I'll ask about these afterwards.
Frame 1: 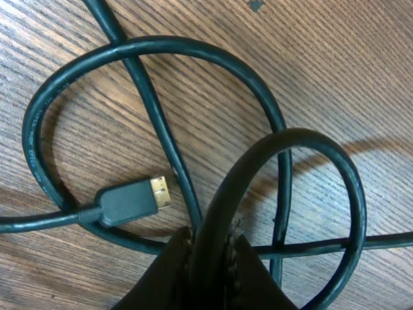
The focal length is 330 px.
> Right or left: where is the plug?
left
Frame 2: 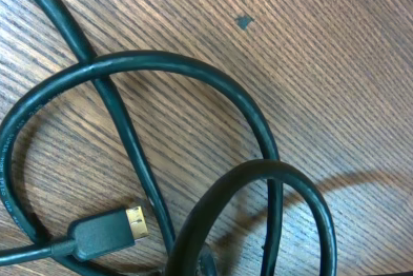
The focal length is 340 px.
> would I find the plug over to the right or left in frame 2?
left
